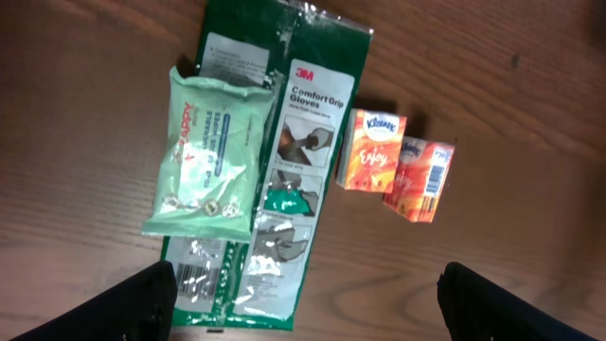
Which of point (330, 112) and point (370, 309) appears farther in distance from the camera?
point (370, 309)

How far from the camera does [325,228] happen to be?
0.315 m

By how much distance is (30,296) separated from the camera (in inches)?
9.83

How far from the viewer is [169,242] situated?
0.261 m

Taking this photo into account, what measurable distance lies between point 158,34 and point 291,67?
105 mm

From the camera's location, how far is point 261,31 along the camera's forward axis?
0.245 meters

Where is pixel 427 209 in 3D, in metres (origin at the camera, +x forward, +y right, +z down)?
(0.279, 0.110, 0.035)

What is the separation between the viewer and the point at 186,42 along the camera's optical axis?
24.1 centimetres

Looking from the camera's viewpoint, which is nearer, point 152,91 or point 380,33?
point 152,91

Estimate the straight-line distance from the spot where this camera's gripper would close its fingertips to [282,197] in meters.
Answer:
0.179

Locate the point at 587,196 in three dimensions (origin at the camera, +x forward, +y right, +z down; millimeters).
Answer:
(420, 388, 35)

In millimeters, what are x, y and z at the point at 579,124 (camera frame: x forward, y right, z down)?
(385, 346, -59)

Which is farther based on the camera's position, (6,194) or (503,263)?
(503,263)

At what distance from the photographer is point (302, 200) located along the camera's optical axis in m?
0.279

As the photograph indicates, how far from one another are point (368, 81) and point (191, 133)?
0.168m

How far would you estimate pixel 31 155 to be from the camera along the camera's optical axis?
0.751 ft

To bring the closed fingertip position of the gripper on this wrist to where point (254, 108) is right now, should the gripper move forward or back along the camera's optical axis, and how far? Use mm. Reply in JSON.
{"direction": "forward", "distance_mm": 143}

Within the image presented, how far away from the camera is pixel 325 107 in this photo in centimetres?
26.8

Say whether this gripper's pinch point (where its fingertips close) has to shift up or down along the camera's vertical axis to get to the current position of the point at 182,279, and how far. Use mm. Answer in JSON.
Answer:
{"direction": "down", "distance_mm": 62}

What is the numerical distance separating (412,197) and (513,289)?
0.888 ft

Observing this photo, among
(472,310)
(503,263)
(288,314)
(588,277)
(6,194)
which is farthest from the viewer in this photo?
(588,277)

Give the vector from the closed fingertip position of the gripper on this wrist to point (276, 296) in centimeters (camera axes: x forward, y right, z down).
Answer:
(20.1, -2.8, 8.7)

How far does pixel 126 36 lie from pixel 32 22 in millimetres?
58

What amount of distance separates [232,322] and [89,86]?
0.236 meters

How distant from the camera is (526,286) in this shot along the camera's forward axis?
0.425m

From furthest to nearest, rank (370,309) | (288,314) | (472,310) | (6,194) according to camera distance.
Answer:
(370,309)
(288,314)
(6,194)
(472,310)

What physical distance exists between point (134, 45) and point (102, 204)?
0.129m
